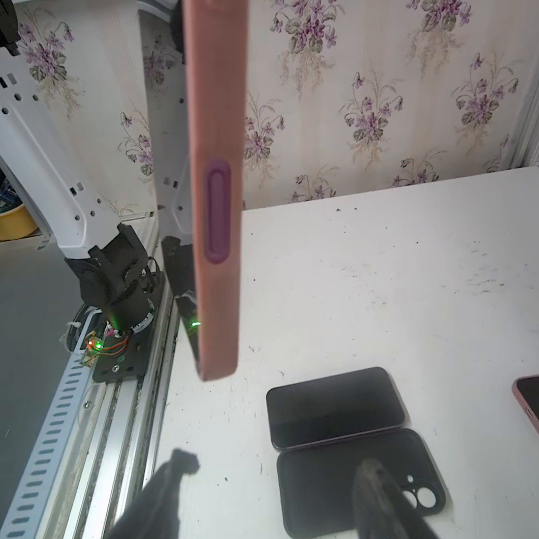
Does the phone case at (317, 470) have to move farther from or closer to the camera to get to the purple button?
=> closer
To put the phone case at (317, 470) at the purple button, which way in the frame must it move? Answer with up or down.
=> up
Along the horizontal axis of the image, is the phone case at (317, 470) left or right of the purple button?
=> right
